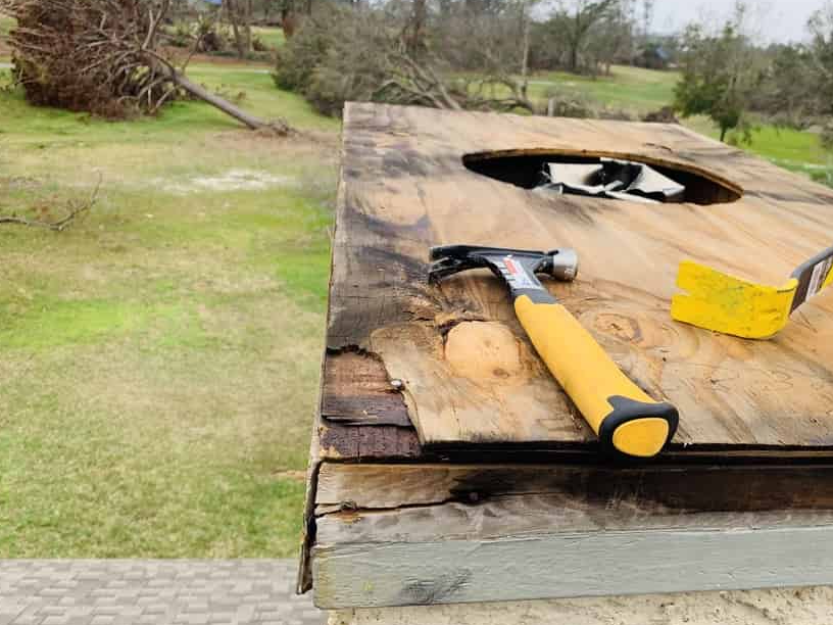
(1) If I'm looking through this camera, how far away is the hammer (cm)? Roughly is fine. Digits only.
Solution: 76
(2) How far do you reckon the hammer head near (503, 263) is from the hammer near (570, 347) (cm)? Roughly is fine. Digits only.
Solution: 17
(3) What's the 3D distance the spot at (789, 575) to the spot at (362, 547) (cm)? Roughly is fine. Digits only.
Solution: 30
